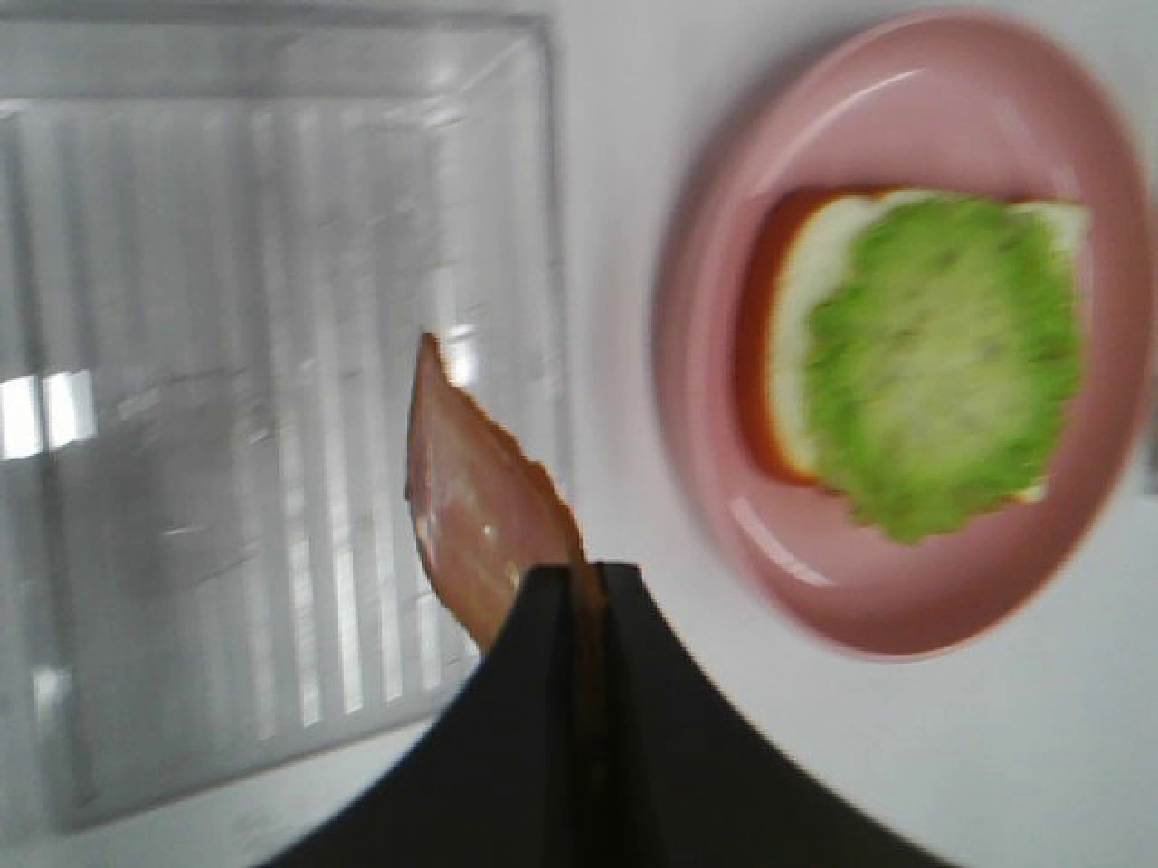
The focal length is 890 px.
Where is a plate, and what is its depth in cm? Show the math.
Pixel: (954, 100)
Edges: (735, 564), (1099, 89)
Size in pixels = √((1099 - 735)² + (564 - 89)²) = 598 px
Physical size ≈ 20.8 cm
Depth = focal length · physical size / size in pixels = 890 · 20.8 / 598 = 31.0 cm
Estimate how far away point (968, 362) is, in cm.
30.6
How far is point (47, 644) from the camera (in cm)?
22.0
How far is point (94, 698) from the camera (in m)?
0.225
